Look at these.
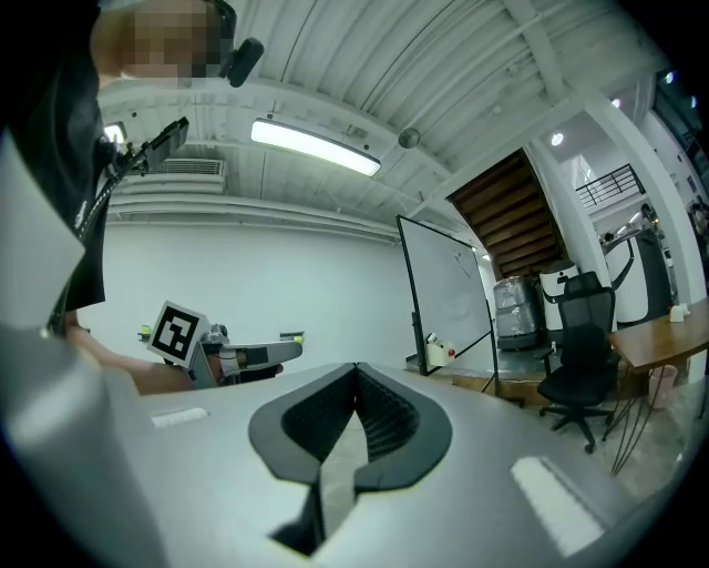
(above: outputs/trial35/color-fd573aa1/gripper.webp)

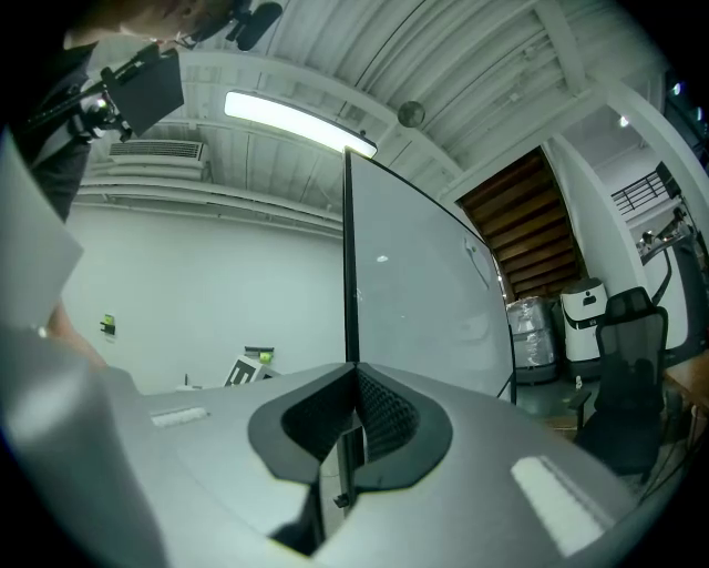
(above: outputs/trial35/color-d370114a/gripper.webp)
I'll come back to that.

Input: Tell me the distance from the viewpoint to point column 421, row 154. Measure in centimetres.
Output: about 148cm
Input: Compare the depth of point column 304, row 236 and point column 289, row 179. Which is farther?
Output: point column 304, row 236
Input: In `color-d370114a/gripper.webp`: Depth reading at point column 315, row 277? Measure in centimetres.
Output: about 213cm
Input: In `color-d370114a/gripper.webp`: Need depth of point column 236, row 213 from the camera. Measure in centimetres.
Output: about 185cm
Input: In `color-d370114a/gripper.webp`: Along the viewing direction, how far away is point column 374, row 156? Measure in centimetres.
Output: about 153cm
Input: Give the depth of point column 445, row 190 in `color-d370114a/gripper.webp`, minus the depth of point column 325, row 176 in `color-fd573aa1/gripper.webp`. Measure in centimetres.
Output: -26cm
